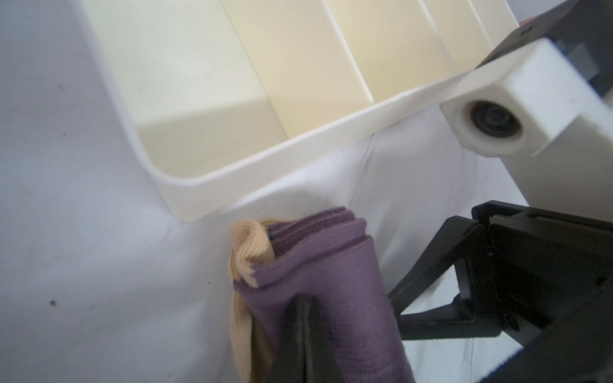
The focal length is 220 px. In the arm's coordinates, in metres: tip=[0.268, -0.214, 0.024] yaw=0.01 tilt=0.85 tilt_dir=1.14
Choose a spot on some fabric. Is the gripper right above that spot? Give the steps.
Fabric: pixel (324, 265)
Going straight down, the gripper lands at: (284, 302)
Error right in the image ≈ 0.001 m
Error up in the image ≈ 0.019 m
Image right, in the arm's axes = (cos(yaw), sin(yaw)) = (cos(0.01), sin(0.01)) = (1.000, 0.010)
Image up, in the arm's axes = (-sin(yaw), cos(yaw)) = (-0.010, 1.000)
Move = error right * image right + error up * image up = 0.001 * (1.000, 0.010) + 0.019 * (-0.010, 1.000) = (0.001, 0.019) m
Target = tip + move = (0.268, -0.214) + (0.001, 0.019) = (0.269, -0.195) m
Length of the move = sqrt(0.001^2 + 0.019^2) = 0.019 m
Lined up (within 0.02 m)? 0.019 < 0.02, so yes
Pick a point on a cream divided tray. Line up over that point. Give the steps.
Cream divided tray: pixel (245, 85)
Going straight down, the gripper lands at: (284, 302)
Error right in the image ≈ -0.028 m
Error up in the image ≈ 0.113 m
Image right, in the arm's axes = (cos(yaw), sin(yaw)) = (cos(0.01), sin(0.01)) = (1.000, 0.010)
Image up, in the arm's axes = (-sin(yaw), cos(yaw)) = (-0.010, 1.000)
Move = error right * image right + error up * image up = -0.028 * (1.000, 0.010) + 0.113 * (-0.010, 1.000) = (-0.029, 0.113) m
Target = tip + move = (0.268, -0.214) + (-0.029, 0.113) = (0.239, -0.101) m
Length of the move = sqrt((-0.029)^2 + 0.113^2) = 0.117 m
Lined up to begin with (within 0.02 m)? 0.117 >= 0.02, so no
